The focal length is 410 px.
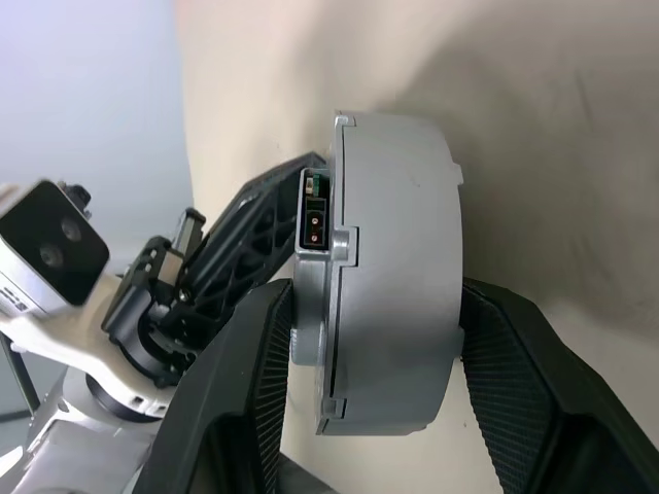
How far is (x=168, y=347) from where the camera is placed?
0.492 feet

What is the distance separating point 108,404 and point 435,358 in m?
0.146

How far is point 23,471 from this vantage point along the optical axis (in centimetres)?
17.2

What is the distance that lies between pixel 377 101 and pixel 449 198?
2.98 inches

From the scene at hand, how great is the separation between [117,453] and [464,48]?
20.9cm

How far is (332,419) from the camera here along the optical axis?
9.1cm

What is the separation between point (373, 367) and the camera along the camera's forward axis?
0.273 ft

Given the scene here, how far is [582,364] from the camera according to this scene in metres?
0.066

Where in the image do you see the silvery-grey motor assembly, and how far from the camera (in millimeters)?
[396, 269], 79 millimeters

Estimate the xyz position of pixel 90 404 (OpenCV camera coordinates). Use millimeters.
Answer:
(-98, 66, 167)

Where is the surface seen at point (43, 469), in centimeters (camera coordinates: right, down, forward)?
(-12.1, 9.6, 17.2)

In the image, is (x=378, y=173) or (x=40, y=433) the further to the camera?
(x=40, y=433)

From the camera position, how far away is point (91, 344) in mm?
140

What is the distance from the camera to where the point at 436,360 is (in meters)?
0.083

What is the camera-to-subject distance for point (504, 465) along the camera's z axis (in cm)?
7.3

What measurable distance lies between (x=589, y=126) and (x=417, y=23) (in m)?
0.066

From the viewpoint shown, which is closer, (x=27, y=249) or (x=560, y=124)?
(x=560, y=124)

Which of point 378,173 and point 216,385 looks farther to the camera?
point 378,173
